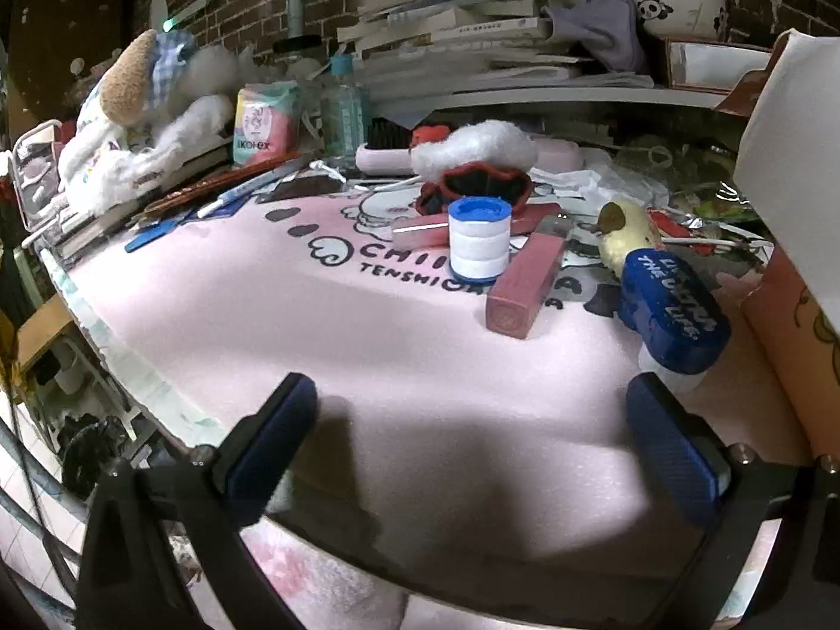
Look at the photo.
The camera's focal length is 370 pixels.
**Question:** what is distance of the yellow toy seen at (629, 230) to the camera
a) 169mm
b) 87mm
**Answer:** a

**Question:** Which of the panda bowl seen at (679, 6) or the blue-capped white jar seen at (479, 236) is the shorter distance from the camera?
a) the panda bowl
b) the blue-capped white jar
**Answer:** b

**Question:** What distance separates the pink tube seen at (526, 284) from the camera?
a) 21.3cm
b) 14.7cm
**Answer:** b

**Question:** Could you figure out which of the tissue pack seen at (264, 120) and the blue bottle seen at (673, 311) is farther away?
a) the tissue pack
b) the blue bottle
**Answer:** a

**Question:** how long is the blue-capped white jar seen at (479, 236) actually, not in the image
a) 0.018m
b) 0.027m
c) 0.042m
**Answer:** c

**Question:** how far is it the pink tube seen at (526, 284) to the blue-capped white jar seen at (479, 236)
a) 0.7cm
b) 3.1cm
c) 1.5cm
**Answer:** b

